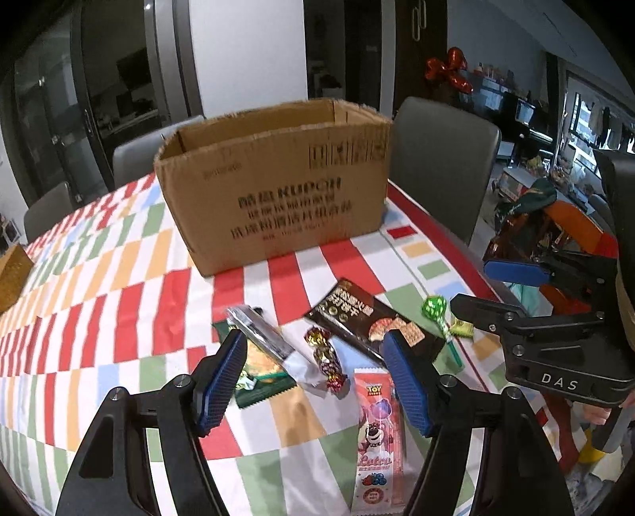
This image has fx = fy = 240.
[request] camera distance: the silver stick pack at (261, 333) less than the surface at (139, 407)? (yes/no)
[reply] No
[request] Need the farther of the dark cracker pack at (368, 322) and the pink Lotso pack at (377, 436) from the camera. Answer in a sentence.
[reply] Given the dark cracker pack at (368, 322) and the pink Lotso pack at (377, 436), the farther one from the lens is the dark cracker pack.
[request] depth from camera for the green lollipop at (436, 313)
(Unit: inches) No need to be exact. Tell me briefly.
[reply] The green lollipop at (436, 313) sits 8 in from the camera.
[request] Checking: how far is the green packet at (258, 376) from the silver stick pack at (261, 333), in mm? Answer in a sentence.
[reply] The actual distance between the green packet at (258, 376) and the silver stick pack at (261, 333) is close to 37 mm.
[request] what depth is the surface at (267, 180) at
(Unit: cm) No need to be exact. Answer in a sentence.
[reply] Seen from the camera, the surface at (267, 180) lies at a depth of 21 cm.
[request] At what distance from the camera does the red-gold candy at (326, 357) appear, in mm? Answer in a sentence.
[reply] The red-gold candy at (326, 357) lies at roughly 190 mm from the camera.
